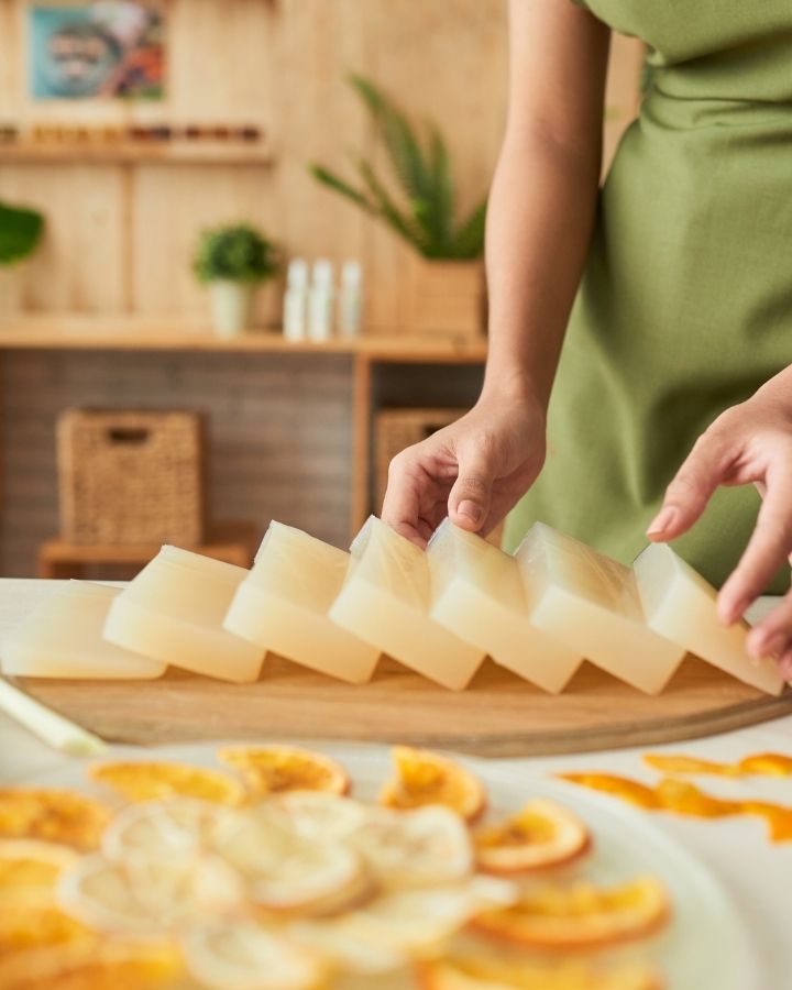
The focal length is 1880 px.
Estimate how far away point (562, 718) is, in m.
0.72
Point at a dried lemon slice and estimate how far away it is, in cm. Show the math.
Position in the image: (405, 924)
Opposite edges: (299, 937), (515, 889)
Size in pixels = √((515 − 299)² + (937 − 889)²) = 221 px
Actual size ≈ 6.5 cm
Distance from the camera = focal length × actual size / size in pixels = 1880 × 6.5 / 221 = 55.3 cm
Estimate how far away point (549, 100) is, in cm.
101.1
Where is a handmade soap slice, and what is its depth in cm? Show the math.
Position in the image: (492, 607)
Opposite edges: (432, 537), (560, 689)
Size in pixels = √((560 − 432)² + (689 − 537)²) = 199 px
Actual size ≈ 7.8 cm
Distance from the camera = focal length × actual size / size in pixels = 1880 × 7.8 / 199 = 73.7 cm
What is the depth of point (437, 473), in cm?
89.4
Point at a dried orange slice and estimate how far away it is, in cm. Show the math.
Position in the image: (580, 916)
Opposite edges: (474, 927), (668, 905)
Size in pixels = √((668 − 474)² + (927 − 905)²) = 195 px
Actual size ≈ 5.9 cm
Distance from the camera = focal length × actual size / size in pixels = 1880 × 5.9 / 195 = 56.9 cm
